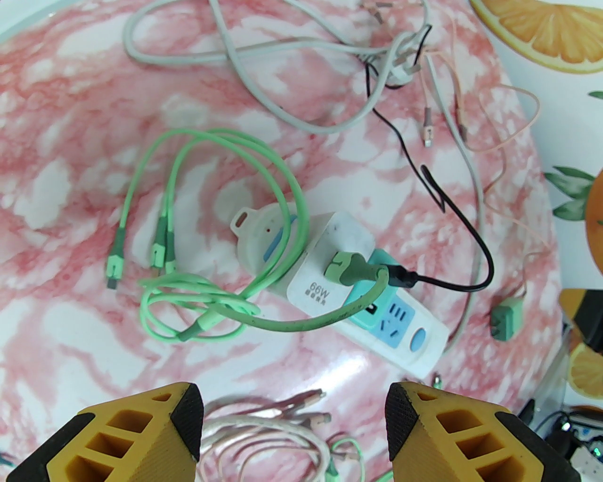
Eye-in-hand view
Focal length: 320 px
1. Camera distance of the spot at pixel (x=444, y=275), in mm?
277 mm
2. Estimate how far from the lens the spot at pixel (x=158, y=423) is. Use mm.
63 mm
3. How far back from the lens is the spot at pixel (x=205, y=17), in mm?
200 mm
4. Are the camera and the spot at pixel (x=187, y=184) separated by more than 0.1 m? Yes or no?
yes
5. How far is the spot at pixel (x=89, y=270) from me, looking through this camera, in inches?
6.8 in
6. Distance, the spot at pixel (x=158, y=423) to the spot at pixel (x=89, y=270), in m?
0.148 m
